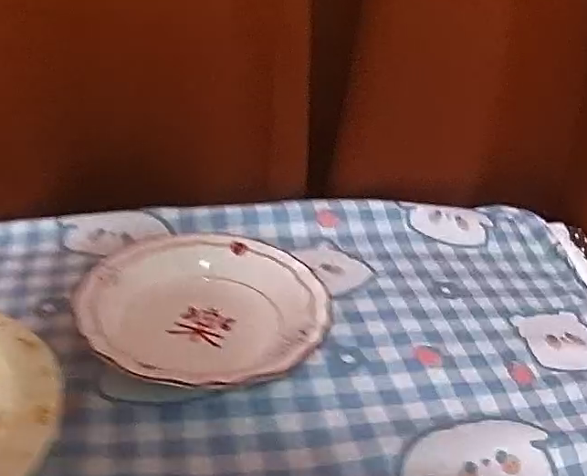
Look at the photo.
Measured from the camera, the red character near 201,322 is 39 cm away.
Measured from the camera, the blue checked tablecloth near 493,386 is 38 cm away.
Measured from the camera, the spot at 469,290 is 49 cm away.
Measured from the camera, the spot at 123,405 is 32 cm away.
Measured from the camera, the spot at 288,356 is 33 cm away.
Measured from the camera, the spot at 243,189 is 55 cm away.
